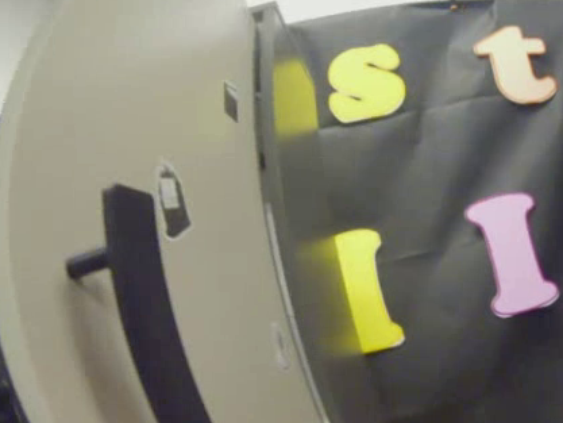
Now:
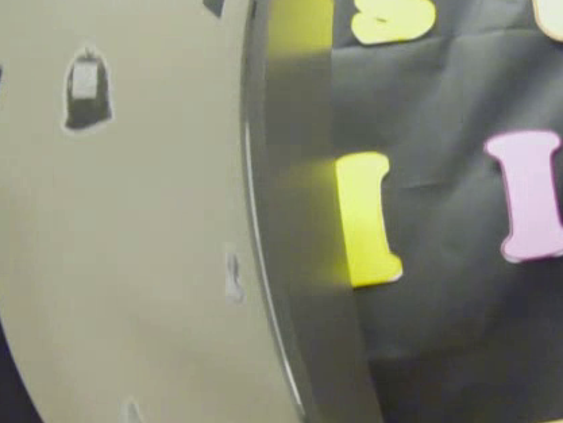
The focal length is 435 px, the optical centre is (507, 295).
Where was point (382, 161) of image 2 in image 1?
[374, 236]
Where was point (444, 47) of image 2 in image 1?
[417, 121]
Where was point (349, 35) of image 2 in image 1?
[329, 115]
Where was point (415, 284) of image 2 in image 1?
[417, 347]
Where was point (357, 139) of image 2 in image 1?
[350, 217]
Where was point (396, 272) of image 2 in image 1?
[398, 337]
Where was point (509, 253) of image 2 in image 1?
[499, 310]
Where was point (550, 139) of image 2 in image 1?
[523, 200]
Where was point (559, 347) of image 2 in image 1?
[558, 389]
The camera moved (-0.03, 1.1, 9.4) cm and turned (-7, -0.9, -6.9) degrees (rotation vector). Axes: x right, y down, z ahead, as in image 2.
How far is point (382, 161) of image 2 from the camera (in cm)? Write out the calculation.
Match in image 1: (374, 236)
Lens distortion: too large to triangulate
Depth ≈ 91.1 cm
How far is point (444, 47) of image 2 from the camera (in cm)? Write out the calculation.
Match in image 1: (417, 121)
Lens distortion: too large to triangulate
Depth ≈ 92.1 cm
